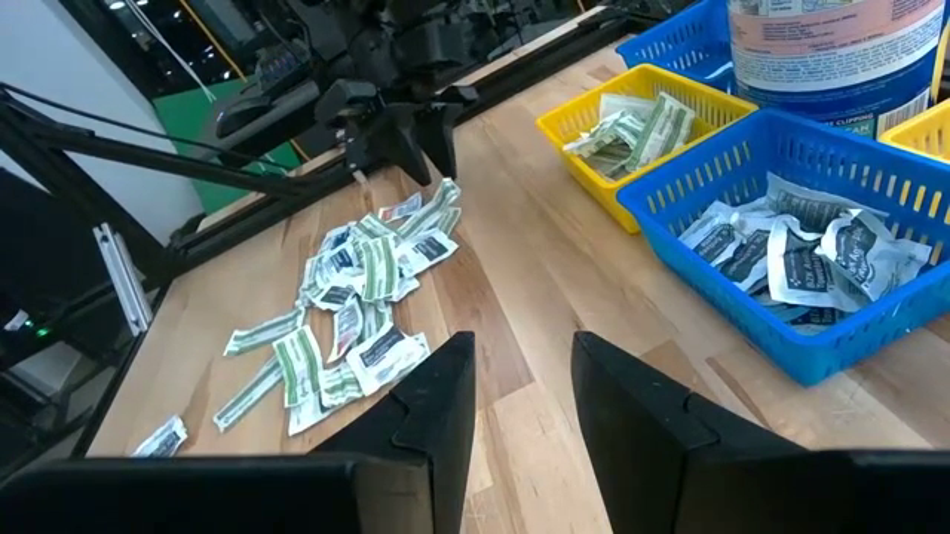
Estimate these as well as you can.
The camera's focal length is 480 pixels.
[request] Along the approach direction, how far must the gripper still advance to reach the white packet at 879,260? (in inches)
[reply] 4.7 in
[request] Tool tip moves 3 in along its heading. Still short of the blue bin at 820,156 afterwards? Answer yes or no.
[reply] yes
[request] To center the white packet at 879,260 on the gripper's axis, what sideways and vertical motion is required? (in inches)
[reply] right 7.1 in, down 0.9 in
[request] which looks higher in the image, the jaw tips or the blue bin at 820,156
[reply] the blue bin at 820,156
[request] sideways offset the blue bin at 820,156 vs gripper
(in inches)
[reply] right 7.1 in
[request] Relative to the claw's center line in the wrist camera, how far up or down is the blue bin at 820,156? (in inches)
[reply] up 0.8 in
